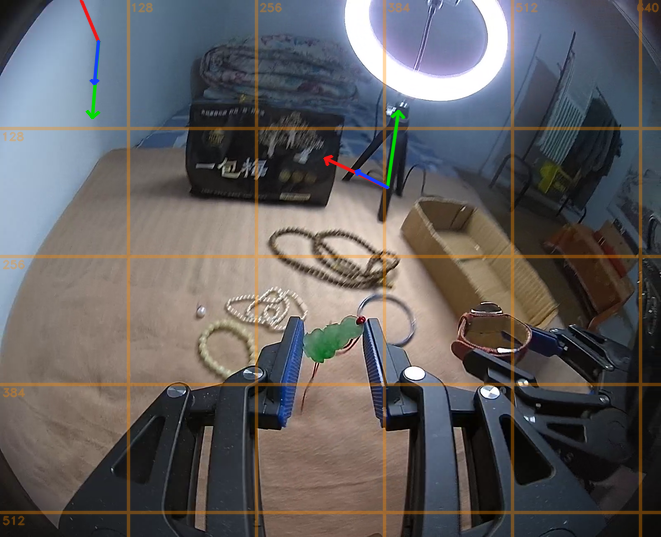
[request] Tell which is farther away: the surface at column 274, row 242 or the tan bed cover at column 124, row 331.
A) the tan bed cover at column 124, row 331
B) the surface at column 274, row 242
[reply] B
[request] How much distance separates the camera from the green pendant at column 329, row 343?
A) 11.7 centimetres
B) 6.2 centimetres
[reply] A
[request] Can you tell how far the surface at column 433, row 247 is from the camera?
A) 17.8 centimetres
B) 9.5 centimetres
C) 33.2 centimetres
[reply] C
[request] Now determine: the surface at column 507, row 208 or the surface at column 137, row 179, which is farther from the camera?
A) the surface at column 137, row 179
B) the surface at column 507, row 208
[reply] B
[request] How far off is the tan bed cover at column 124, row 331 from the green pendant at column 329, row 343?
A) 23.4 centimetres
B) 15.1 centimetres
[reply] A
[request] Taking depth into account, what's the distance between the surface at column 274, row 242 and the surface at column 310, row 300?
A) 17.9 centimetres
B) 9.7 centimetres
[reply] B
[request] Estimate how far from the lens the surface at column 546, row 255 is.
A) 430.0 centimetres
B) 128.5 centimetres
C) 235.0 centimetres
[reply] B
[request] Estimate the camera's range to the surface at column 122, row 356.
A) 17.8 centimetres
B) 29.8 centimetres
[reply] A
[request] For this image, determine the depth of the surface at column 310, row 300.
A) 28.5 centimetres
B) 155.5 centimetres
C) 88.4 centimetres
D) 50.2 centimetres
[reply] A
